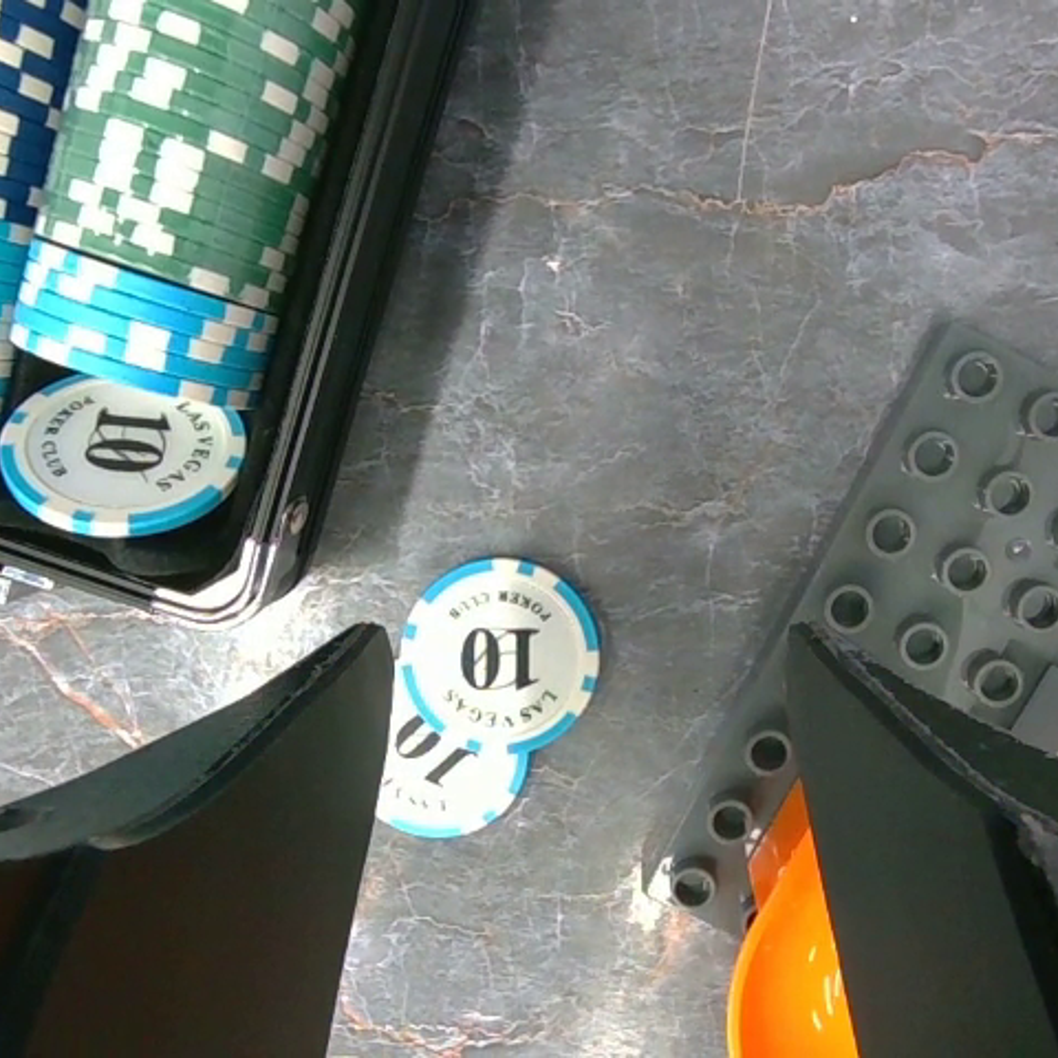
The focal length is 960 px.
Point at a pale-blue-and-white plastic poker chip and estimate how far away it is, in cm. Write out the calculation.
Pixel: (501, 640)
Edge pixels: (422, 600), (580, 713)
Span in pixels = √((580 - 422)² + (713 - 600)²) = 194 px
Physical span ≈ 3.9 cm
Distance from the camera = focal length × physical span / span in pixels = 960 × 3.9 / 194 = 19.3 cm
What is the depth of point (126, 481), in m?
0.16
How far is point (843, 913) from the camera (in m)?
0.12
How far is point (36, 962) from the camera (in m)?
0.06
